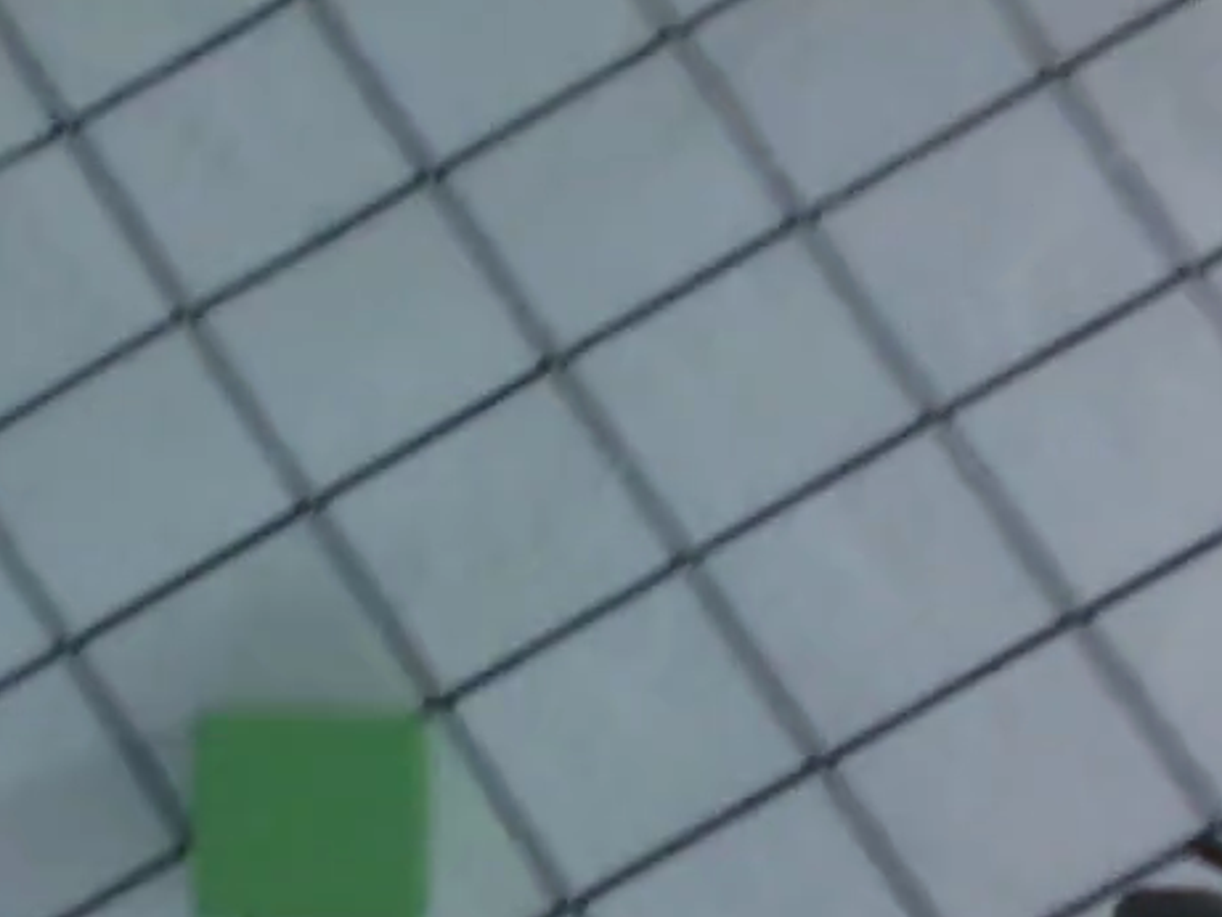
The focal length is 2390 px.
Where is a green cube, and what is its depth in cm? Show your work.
Pixel: (306, 777)
Endpoints: (195, 815), (428, 822)
Size in the image = √((428 − 195)² + (822 − 815)²) = 233 px
Physical size ≈ 3.5 cm
Depth = focal length × physical size / size in the image = 2390 × 3.5 / 233 = 35.9 cm
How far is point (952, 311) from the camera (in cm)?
39.8
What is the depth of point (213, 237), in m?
0.408
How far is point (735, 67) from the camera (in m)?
0.406
